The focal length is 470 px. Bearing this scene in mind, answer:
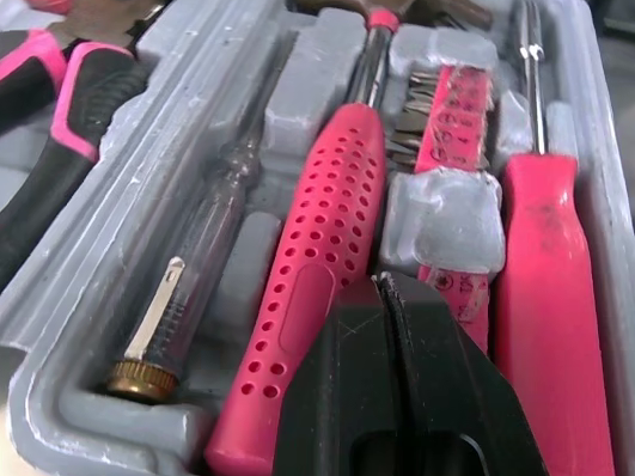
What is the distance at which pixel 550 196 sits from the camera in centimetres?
11.5

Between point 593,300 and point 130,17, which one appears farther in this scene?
point 130,17

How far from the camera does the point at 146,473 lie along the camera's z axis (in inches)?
2.86

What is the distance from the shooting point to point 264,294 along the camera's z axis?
3.81 inches

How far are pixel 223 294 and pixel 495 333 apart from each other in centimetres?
6.0

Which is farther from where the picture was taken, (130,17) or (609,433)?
(130,17)

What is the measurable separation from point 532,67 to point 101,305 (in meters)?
0.148

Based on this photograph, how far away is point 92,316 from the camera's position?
9.1cm

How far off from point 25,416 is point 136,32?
121 millimetres

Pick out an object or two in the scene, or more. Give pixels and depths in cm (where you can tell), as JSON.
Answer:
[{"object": "pink screwdriver", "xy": [551, 303], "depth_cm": 9.6}, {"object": "clear-handled tester", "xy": [190, 291]}]

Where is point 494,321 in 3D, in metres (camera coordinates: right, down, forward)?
(0.039, 0.018, 0.101)

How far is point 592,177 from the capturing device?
4.84 inches

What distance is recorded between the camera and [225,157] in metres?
0.127

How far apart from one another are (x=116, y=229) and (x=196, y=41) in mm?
72

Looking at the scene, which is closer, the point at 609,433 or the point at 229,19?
the point at 609,433

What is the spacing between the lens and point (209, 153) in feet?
0.409

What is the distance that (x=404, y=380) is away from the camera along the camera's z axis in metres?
0.062

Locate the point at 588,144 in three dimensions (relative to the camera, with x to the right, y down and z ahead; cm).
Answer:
(7.7, -2.7, 13.0)
